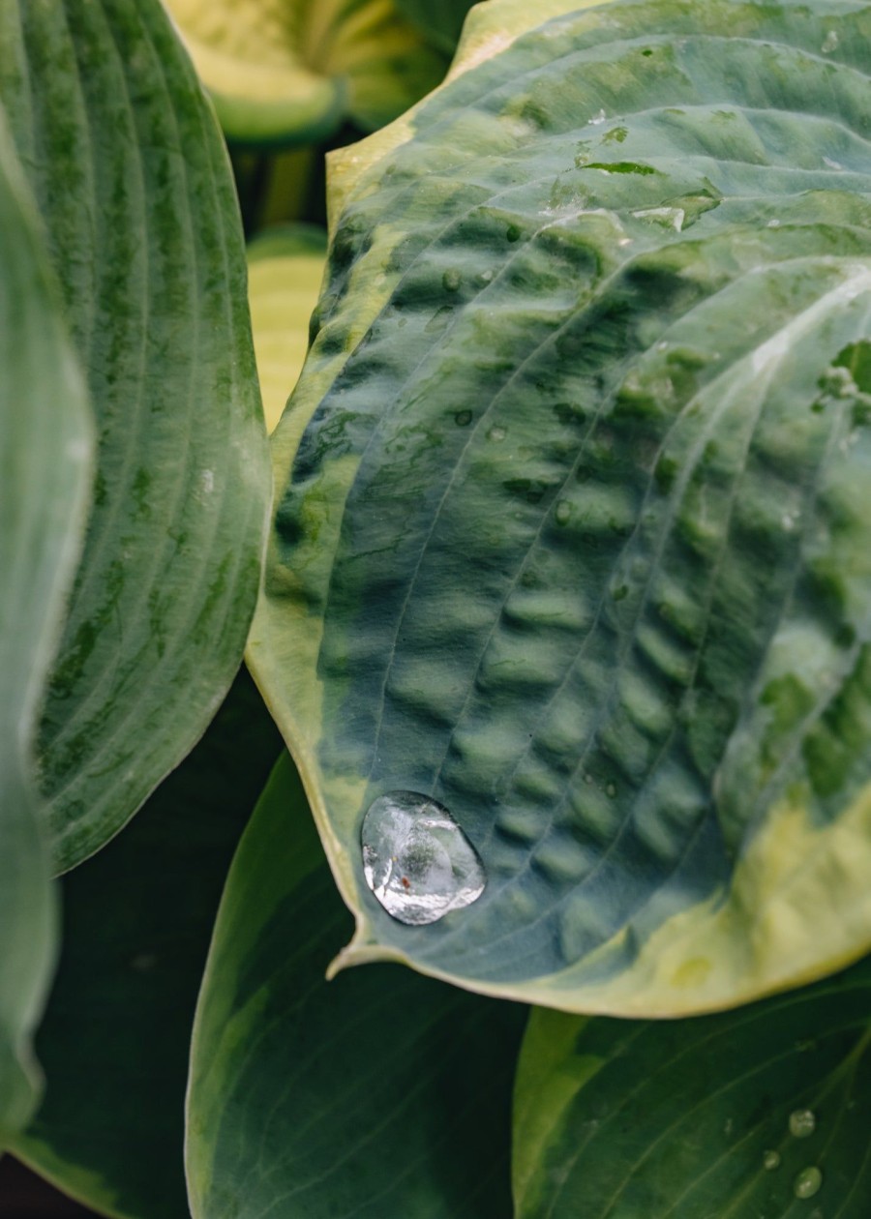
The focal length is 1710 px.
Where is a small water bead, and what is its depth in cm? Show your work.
Location: (418, 858)
Edges: (378, 797), (453, 909)
Size in the image = sqrt((453 - 378)^2 + (909 - 797)^2) = 135 px
Actual size: about 1.4 cm
Depth = focal length * actual size / size in the image = 1710 * 1.4 / 135 = 17.7 cm
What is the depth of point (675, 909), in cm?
16.9
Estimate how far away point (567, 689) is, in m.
0.18
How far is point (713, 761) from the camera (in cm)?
17.0
